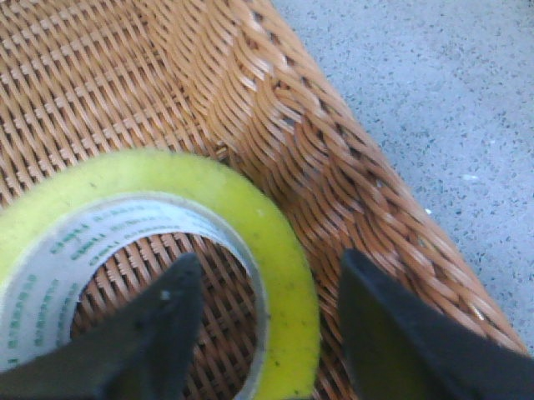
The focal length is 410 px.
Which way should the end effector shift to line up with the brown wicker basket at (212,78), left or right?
left
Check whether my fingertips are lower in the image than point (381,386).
no
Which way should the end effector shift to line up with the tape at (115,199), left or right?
left
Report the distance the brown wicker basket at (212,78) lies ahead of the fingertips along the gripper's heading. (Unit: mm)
89 mm
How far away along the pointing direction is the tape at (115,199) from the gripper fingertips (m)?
0.026 m
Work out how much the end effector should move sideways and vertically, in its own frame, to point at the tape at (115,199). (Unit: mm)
left: 48 mm / up: 20 mm
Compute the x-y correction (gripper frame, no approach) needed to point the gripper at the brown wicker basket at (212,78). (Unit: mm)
left: 23 mm / up: 51 mm
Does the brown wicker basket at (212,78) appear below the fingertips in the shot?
no
